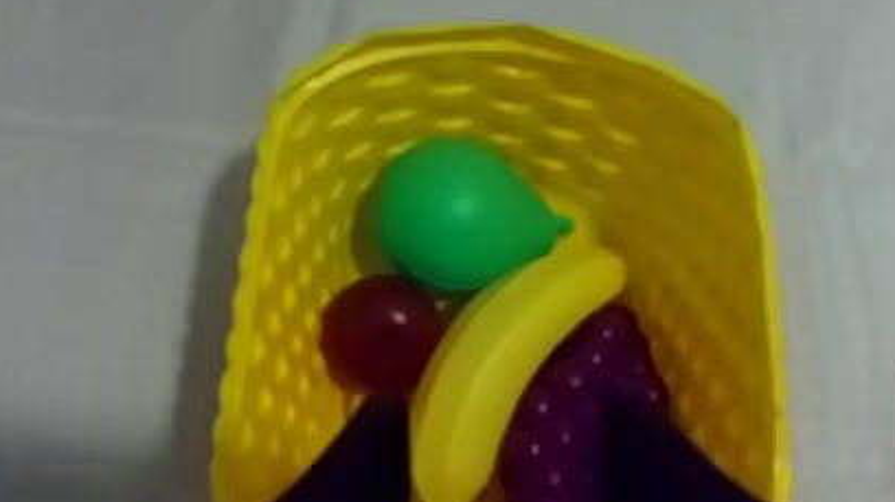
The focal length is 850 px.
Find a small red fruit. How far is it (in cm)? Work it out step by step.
Pixel: (382, 318)
Endpoints: (351, 384), (405, 281)
Span in pixels = √((405 - 351)² + (384 - 281)²) = 116 px
True span ≈ 5.0 cm
Depth = focal length × true span / span in pixels = 850 × 5.0 / 116 = 36.6 cm
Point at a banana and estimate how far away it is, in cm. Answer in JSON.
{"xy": [520, 316], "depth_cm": 32.9}
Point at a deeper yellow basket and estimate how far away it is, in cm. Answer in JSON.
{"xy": [613, 128], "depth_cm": 37.4}
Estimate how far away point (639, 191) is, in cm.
38.0
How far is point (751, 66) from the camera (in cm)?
46.4
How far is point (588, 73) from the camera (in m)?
0.36
